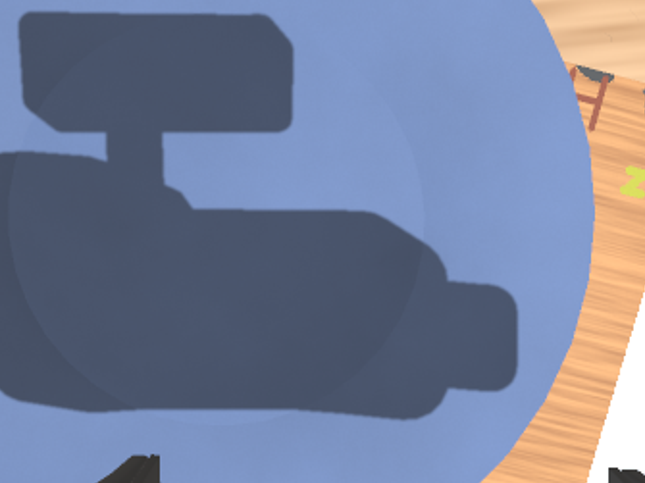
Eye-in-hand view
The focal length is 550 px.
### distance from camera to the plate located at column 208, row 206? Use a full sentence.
The estimated depth of the plate located at column 208, row 206 from the camera is 17.7 centimeters.

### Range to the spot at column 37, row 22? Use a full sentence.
The camera sees the spot at column 37, row 22 at a depth of 16.5 centimeters.

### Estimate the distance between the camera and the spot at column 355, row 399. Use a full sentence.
The distance between the lens and the spot at column 355, row 399 is 18.3 centimeters.

